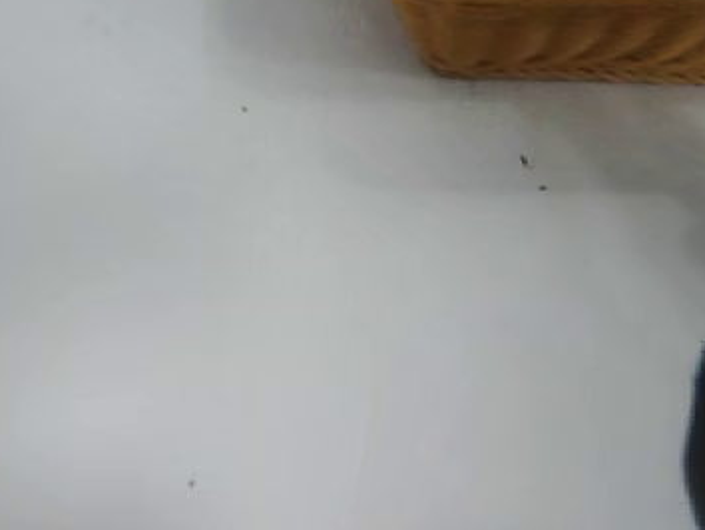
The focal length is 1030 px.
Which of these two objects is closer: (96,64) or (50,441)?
(50,441)

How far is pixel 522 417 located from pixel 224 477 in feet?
0.302

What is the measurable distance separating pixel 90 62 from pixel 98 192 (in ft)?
0.199

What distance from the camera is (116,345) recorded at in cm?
32.4

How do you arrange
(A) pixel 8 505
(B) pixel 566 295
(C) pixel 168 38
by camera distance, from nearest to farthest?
(A) pixel 8 505 → (B) pixel 566 295 → (C) pixel 168 38

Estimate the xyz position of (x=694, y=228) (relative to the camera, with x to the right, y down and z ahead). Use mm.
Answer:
(120, -13, 363)

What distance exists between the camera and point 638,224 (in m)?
0.362

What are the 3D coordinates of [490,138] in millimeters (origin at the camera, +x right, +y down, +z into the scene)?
(51, -47, 378)

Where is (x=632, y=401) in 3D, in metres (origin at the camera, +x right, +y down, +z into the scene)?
(0.087, 0.042, 0.326)

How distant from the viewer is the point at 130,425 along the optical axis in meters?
0.311

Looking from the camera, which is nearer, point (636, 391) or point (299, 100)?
point (636, 391)

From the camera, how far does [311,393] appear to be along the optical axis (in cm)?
32.0

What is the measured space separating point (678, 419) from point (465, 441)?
7.6 centimetres

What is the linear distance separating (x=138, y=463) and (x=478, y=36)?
0.181 m

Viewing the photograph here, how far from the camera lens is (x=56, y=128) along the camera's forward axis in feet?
1.206

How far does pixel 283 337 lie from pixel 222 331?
20mm

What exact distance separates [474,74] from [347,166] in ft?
0.214

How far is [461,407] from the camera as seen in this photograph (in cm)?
32.0

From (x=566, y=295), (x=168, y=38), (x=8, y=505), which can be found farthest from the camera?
(x=168, y=38)

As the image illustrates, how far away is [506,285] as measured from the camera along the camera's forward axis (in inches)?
13.56

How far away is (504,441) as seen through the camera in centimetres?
31.6

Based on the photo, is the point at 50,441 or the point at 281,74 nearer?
the point at 50,441

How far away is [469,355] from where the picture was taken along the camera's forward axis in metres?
0.330
